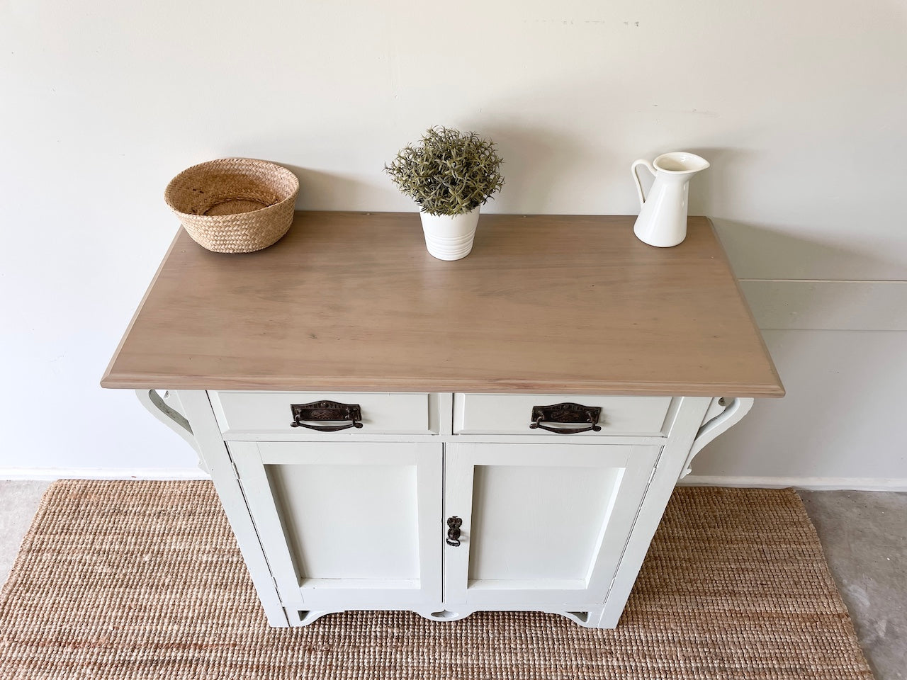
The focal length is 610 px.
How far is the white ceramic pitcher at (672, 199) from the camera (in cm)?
109.6
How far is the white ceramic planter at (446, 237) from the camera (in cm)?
105.3
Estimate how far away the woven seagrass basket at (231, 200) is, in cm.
112.1
